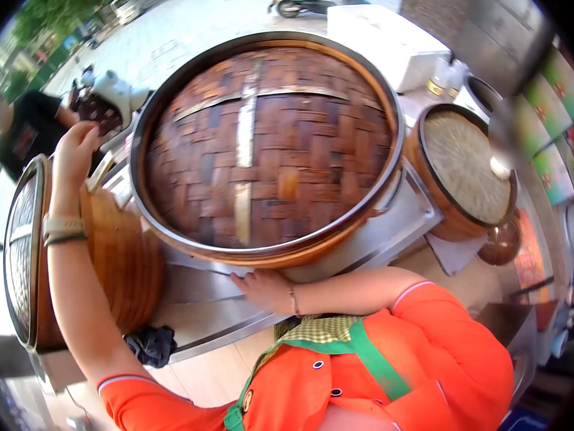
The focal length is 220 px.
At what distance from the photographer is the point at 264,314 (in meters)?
0.443

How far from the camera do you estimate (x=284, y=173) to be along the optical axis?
9.72 inches

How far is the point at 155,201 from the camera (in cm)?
28.0

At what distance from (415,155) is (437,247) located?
287 mm

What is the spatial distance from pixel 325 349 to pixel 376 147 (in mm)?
252

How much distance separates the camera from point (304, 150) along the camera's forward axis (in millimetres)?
249

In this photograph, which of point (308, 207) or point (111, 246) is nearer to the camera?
point (308, 207)

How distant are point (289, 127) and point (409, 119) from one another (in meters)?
0.516

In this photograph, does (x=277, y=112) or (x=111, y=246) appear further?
(x=111, y=246)

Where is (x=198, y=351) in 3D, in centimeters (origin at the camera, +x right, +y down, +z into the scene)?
(-21.3, 32.9, 42.6)

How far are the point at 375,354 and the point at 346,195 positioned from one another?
0.179 meters

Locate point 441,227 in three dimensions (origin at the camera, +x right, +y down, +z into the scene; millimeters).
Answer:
(455, 32, 529)

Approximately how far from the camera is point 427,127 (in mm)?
514

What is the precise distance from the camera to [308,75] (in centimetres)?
27.3

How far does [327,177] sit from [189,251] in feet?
0.590

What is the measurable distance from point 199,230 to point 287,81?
233 mm

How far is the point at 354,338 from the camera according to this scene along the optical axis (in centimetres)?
21.0

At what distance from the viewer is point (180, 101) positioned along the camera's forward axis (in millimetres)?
304

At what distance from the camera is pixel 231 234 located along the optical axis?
251 millimetres

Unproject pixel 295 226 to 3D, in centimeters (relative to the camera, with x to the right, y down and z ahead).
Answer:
(0.9, 1.2, 24.5)
